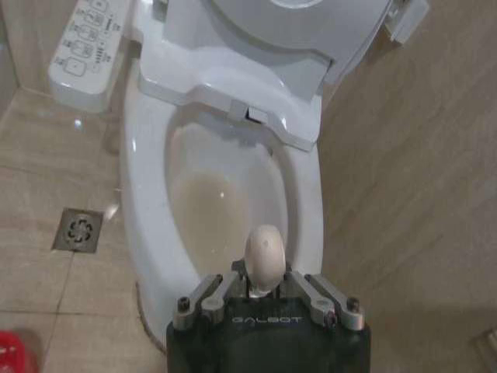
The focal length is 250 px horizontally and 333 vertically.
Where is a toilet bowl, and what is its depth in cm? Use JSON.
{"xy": [206, 176], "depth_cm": 60.9}
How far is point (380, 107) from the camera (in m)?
0.78
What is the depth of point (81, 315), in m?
0.62
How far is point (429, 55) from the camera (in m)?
0.66
